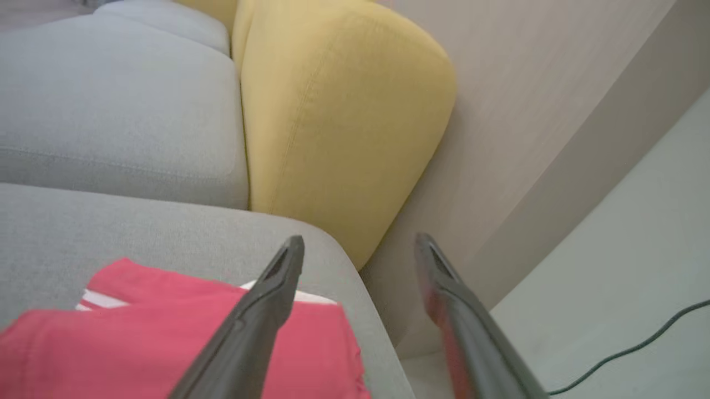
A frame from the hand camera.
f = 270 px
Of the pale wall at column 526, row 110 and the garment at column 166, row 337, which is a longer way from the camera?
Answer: pale wall
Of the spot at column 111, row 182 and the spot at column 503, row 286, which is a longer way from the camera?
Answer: spot at column 503, row 286
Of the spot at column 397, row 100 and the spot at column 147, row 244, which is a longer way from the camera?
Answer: spot at column 397, row 100
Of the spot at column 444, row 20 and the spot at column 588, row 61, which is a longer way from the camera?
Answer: spot at column 444, row 20
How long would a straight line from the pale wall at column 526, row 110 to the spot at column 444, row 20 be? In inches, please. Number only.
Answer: 13.0
